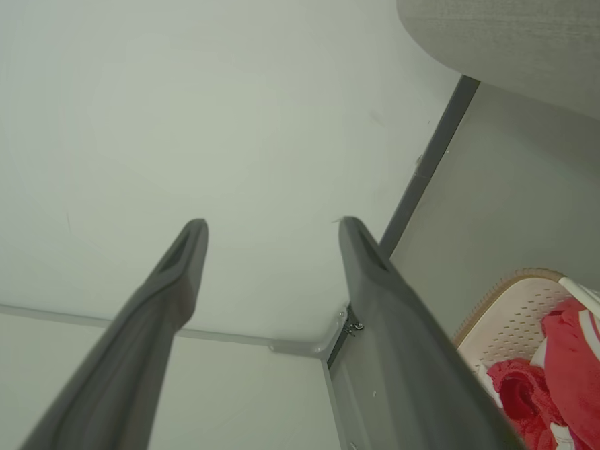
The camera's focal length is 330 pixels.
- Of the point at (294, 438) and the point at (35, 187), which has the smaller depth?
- the point at (35, 187)
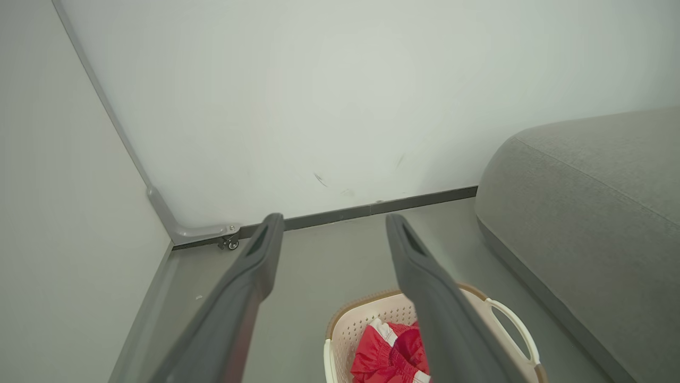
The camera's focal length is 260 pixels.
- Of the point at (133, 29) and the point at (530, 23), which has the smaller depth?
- the point at (133, 29)
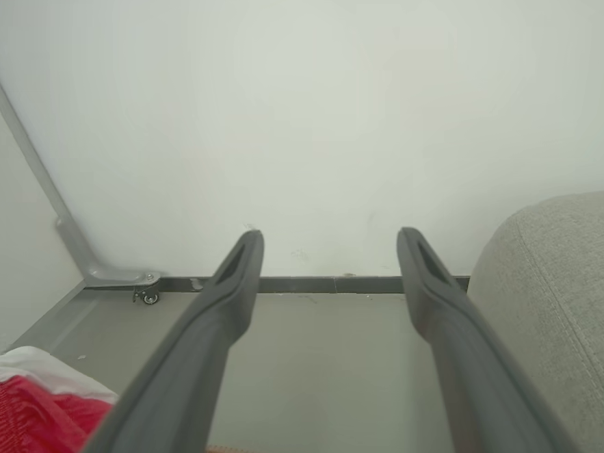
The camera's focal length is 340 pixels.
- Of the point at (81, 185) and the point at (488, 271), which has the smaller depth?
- the point at (488, 271)
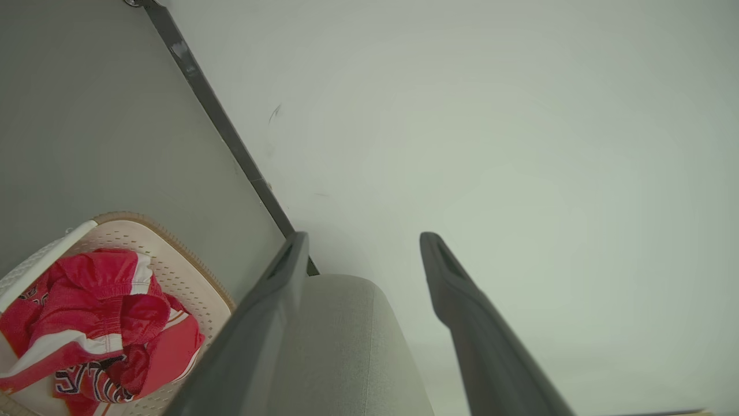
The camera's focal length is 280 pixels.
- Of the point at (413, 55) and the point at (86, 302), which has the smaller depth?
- the point at (86, 302)
